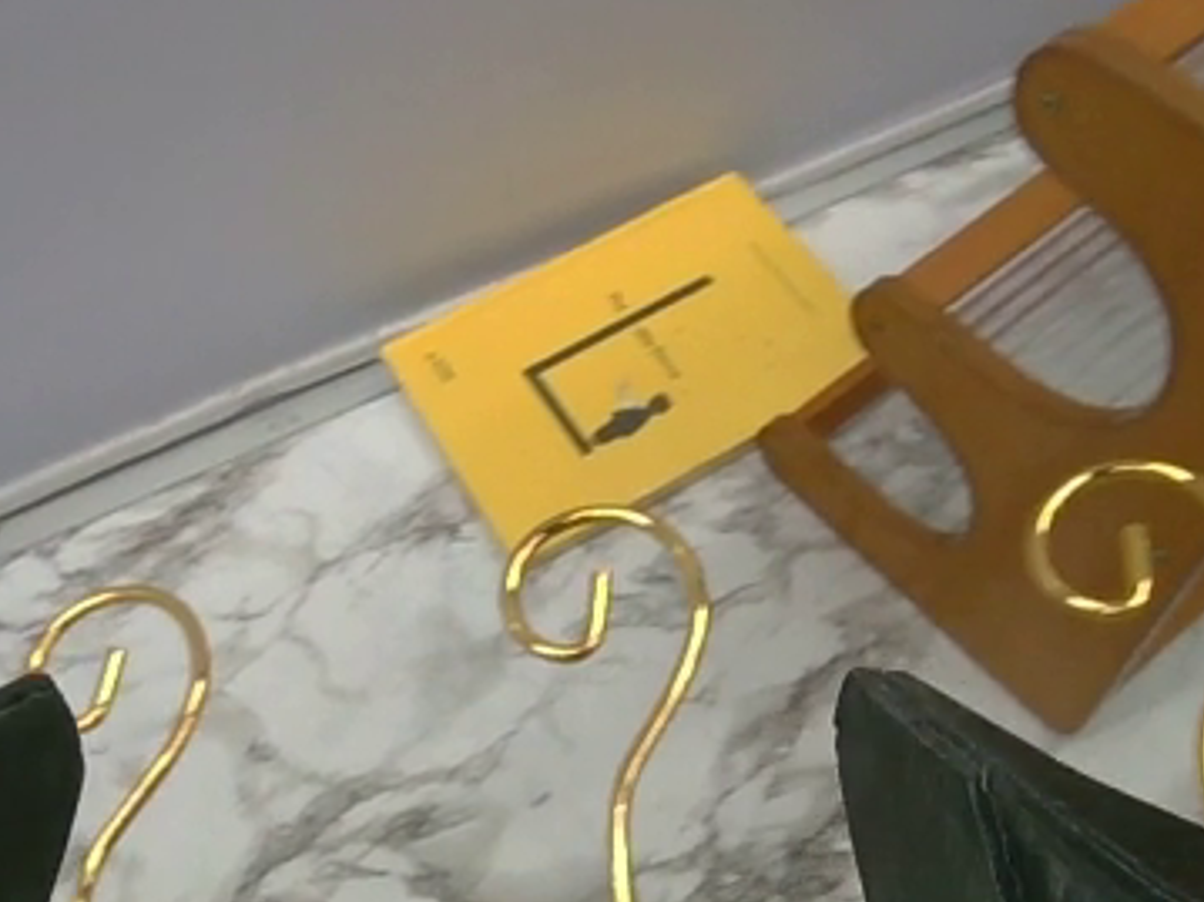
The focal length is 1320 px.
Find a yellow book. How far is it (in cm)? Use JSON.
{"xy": [615, 370], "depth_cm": 65.3}
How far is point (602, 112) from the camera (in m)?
0.651
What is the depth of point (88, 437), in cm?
68.2
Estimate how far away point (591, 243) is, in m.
0.702
